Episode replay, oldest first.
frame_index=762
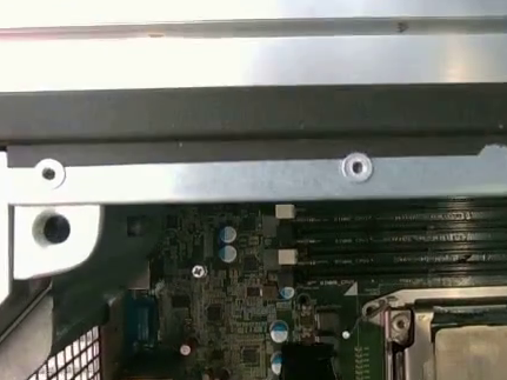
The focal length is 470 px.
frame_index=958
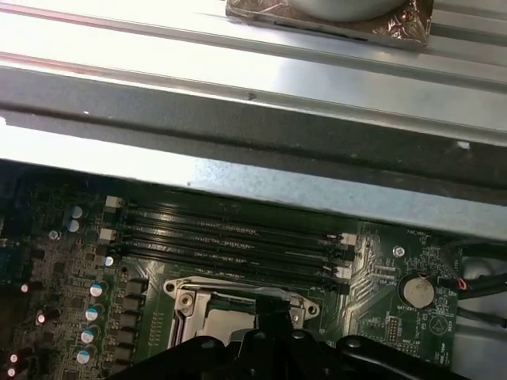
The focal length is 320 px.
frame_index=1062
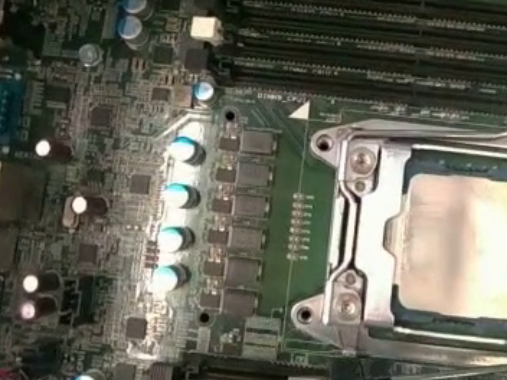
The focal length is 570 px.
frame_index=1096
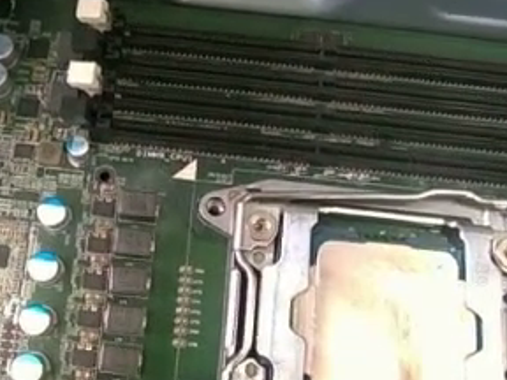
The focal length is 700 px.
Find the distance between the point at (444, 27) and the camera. approx. 22.1 cm
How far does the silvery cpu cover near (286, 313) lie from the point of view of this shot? approx. 18.9 cm
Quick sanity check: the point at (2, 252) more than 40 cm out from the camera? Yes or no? no
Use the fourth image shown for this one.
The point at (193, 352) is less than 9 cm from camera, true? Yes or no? no
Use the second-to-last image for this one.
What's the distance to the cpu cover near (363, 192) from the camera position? approx. 18.1 cm
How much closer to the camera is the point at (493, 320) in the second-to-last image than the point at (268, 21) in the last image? 4.3 cm
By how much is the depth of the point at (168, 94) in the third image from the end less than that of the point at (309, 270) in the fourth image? 13.0 cm
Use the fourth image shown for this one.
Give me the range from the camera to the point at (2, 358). approx. 18.1 cm
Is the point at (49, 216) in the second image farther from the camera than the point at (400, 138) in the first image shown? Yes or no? yes
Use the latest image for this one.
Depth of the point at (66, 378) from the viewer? approx. 18.2 cm
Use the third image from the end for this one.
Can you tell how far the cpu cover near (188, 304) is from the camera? approx. 19.8 cm
